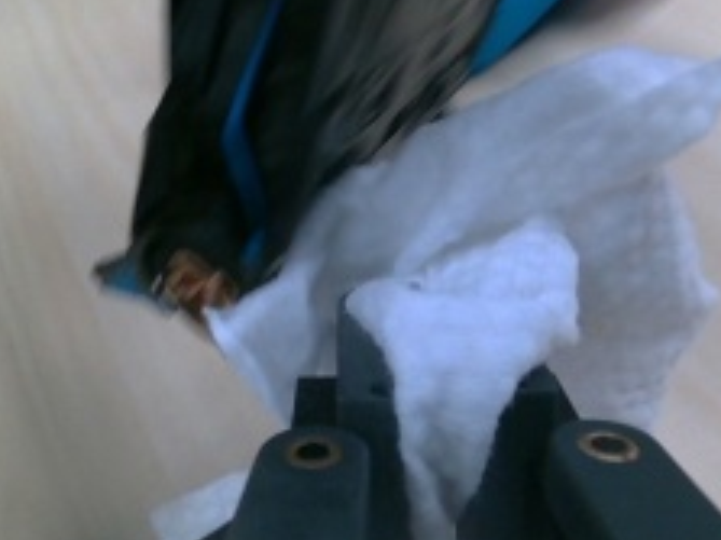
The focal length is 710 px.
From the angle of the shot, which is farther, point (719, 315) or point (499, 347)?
point (719, 315)

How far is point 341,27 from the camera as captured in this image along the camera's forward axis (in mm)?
71

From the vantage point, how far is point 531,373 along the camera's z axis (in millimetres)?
80

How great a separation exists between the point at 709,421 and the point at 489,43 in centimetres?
15.9

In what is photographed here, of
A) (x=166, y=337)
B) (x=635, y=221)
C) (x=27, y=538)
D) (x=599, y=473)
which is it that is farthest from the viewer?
(x=166, y=337)

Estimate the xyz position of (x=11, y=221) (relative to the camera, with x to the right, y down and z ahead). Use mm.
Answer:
(-132, -18, 264)

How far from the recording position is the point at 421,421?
7.6 centimetres

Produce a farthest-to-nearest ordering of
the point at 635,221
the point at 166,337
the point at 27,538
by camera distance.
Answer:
the point at 166,337 > the point at 27,538 > the point at 635,221

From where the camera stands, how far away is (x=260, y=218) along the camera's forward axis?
0.087 m

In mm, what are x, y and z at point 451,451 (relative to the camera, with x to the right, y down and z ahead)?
(10, 20, 76)

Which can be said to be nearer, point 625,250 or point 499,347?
point 499,347

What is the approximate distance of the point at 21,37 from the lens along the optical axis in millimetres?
381

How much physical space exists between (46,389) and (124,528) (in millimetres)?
57

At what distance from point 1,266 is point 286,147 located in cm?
20.6

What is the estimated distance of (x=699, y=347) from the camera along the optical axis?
0.172 m

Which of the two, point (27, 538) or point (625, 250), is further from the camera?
point (27, 538)

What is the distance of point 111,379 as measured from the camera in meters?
0.201

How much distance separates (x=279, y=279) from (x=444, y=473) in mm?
41

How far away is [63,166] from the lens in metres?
0.284

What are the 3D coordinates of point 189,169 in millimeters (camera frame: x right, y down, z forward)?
(-19, -11, 77)

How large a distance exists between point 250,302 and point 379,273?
0.019 metres

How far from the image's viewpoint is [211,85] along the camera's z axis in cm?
7.0

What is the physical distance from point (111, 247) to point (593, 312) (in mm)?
186
